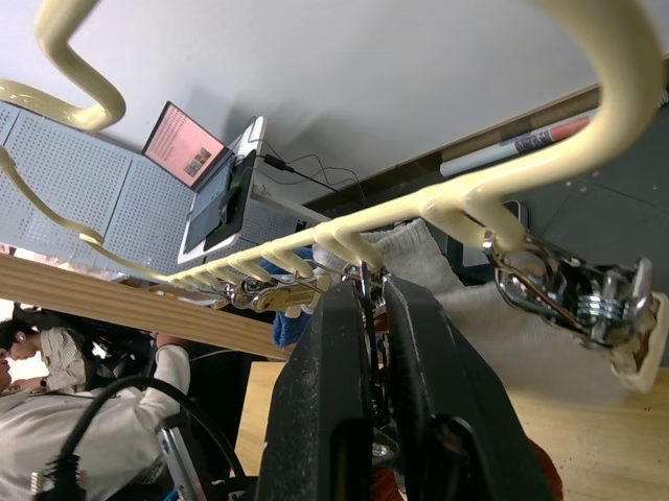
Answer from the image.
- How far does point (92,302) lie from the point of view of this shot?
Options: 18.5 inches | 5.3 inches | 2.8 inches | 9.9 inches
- 18.5 inches
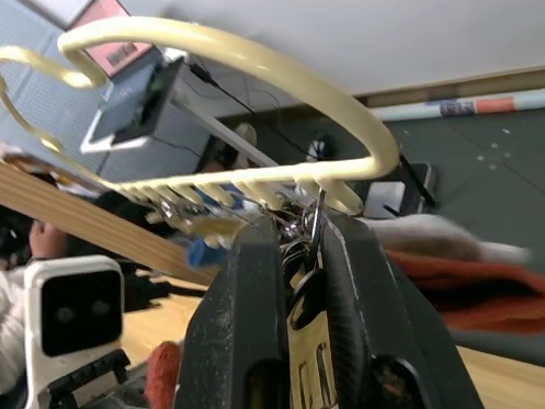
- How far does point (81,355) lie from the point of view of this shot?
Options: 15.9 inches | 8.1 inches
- 8.1 inches
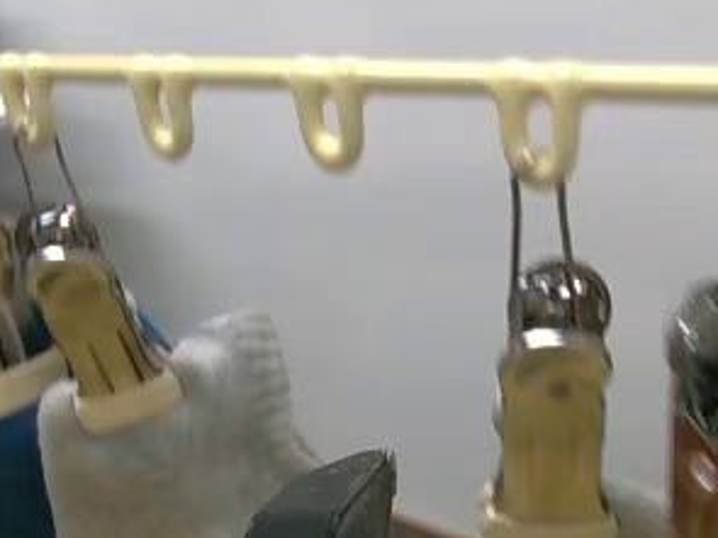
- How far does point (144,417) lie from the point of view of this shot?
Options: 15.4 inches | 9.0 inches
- 9.0 inches
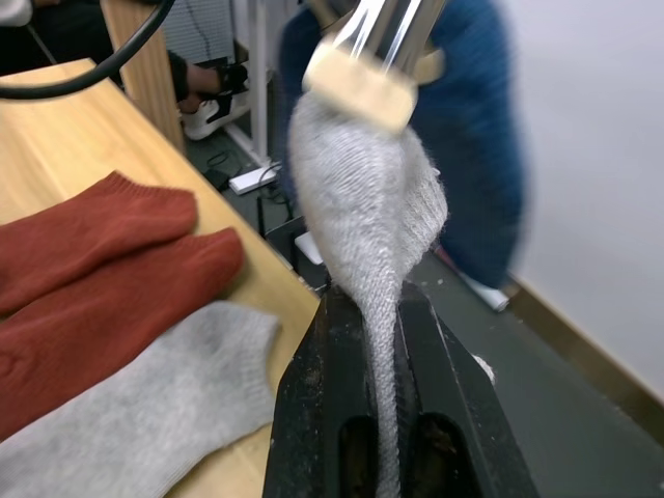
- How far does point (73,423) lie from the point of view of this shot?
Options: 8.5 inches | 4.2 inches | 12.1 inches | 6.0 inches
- 8.5 inches
